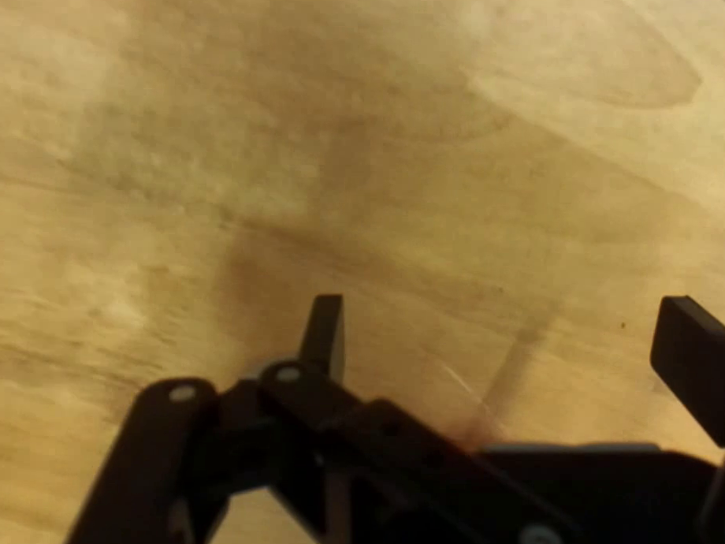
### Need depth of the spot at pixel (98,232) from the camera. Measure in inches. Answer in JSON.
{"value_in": 7.5}

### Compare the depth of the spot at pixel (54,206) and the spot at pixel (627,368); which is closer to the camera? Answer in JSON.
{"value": "spot at pixel (54,206)"}

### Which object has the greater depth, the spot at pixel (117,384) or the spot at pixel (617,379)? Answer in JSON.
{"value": "spot at pixel (617,379)"}

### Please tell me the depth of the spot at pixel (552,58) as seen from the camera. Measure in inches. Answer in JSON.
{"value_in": 8.1}

